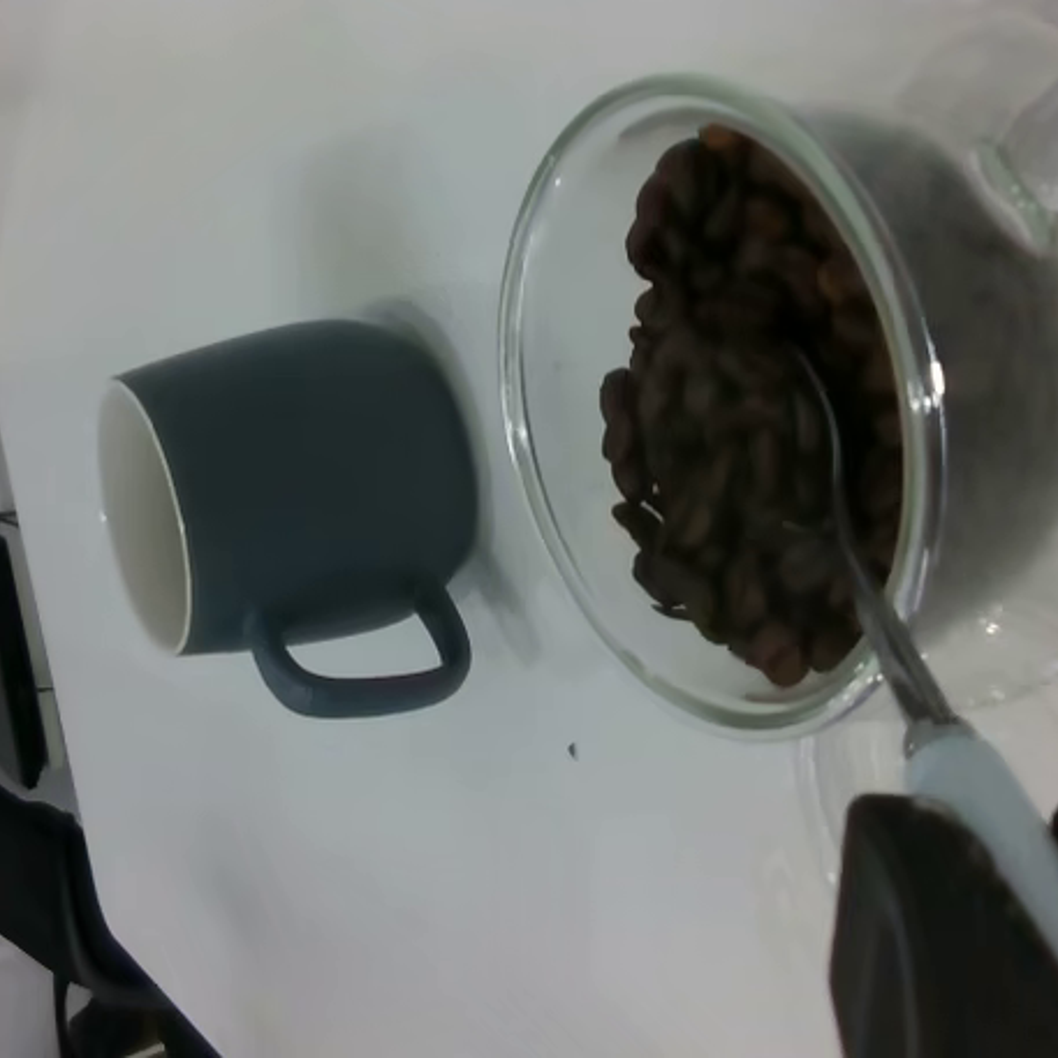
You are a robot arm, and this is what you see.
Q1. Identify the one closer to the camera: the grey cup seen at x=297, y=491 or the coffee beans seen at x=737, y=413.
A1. The coffee beans.

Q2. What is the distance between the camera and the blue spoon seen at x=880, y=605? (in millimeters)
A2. 166 millimeters.

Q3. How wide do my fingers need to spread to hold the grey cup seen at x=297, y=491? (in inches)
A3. 4.4 inches.

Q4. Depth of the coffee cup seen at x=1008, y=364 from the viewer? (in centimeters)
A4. 16.2 centimeters.

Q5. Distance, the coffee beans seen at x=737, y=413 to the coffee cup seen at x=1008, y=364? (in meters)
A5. 0.034 meters.

